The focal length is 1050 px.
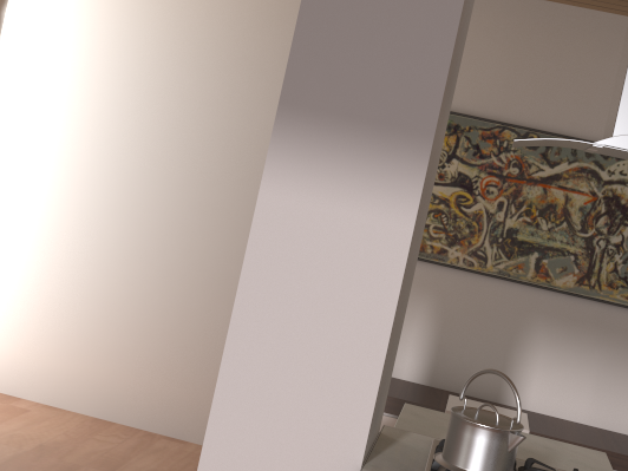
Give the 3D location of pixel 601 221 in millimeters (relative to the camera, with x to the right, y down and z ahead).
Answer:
(1478, -72, 5321)

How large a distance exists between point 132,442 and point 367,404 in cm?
319

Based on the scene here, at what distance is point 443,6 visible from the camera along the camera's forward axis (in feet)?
8.33

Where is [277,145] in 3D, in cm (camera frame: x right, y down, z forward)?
(-9, -23, 262)

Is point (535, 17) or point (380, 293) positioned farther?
point (535, 17)

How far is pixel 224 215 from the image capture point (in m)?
5.68

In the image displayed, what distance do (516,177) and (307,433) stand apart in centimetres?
306

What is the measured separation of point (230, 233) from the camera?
568 cm

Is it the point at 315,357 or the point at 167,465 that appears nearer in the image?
the point at 315,357

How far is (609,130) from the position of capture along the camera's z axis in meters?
2.64

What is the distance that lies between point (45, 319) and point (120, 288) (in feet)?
1.52

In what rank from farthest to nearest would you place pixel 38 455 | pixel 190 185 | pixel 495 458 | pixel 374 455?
pixel 190 185, pixel 38 455, pixel 374 455, pixel 495 458

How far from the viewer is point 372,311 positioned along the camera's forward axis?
259cm

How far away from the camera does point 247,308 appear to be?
8.68 feet

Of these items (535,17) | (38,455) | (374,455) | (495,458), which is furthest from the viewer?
(535,17)

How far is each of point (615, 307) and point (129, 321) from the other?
2.59 meters

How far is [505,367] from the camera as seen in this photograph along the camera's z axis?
17.9 ft

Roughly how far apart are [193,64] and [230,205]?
2.62 ft

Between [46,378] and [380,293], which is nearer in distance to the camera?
[380,293]

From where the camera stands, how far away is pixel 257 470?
2654mm

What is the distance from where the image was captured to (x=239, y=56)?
5.64 meters

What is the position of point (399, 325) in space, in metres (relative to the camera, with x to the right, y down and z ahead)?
(0.23, 0.24, 2.84)

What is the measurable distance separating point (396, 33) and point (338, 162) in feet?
1.15
